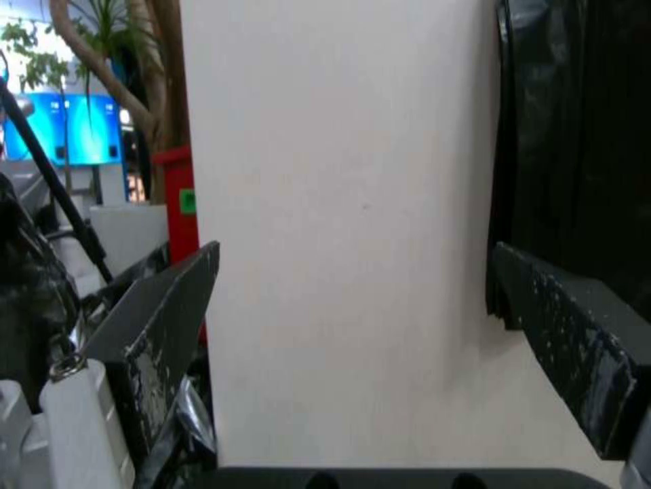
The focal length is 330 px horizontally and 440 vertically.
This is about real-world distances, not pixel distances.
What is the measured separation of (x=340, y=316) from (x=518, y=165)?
0.28 metres

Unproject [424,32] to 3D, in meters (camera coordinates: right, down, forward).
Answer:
(0.126, -0.208, 0.426)

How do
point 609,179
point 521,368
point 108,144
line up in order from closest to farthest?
point 609,179 < point 521,368 < point 108,144

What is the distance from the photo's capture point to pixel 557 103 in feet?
1.18

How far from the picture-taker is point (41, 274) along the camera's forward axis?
436 mm

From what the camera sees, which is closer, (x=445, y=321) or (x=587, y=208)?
(x=587, y=208)

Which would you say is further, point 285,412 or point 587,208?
point 285,412

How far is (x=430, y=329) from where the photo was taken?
18.88 inches

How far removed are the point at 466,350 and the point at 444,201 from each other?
16.3cm

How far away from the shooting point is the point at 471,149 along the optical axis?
1.422 feet

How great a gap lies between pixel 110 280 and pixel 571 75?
0.89 m

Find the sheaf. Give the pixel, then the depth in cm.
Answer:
[576, 136], 36.5 cm

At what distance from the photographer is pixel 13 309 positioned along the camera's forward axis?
0.41m

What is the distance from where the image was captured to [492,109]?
42.2 centimetres

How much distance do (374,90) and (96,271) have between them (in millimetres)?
715

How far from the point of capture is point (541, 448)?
0.47 m

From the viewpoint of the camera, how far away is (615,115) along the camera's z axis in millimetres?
357

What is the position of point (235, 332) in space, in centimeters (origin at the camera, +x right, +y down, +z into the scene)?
(-15.3, 10.7, 55.5)
